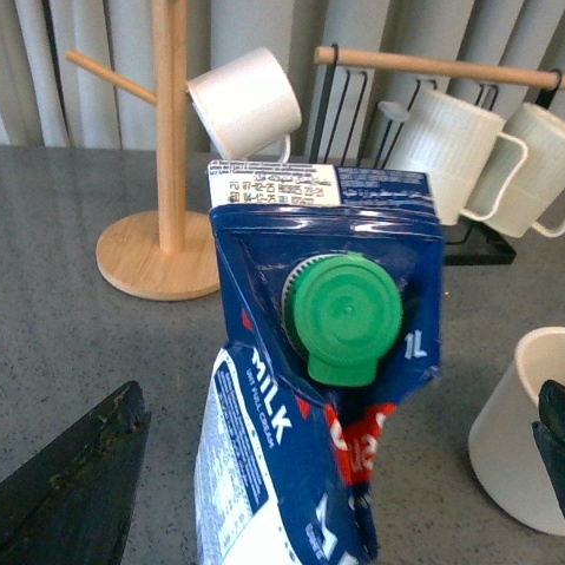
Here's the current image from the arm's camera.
Please say if the small white cup at (245, 99) is on the left or right of the tool. left
Please say if the wooden mug tree at (156, 255) is on the left or right of the tool. left
How far are you from the green cap? Measure from the fingertips. Roughly is fine. roughly 24 mm
In the gripper's own coordinates, how far up or down is the small white cup at (245, 99) from its approach axis? Roughly is fine. 20 mm up
What's the along-axis gap between the gripper tips and the wooden mug tree at (156, 255)? Roughly is fine. roughly 287 mm
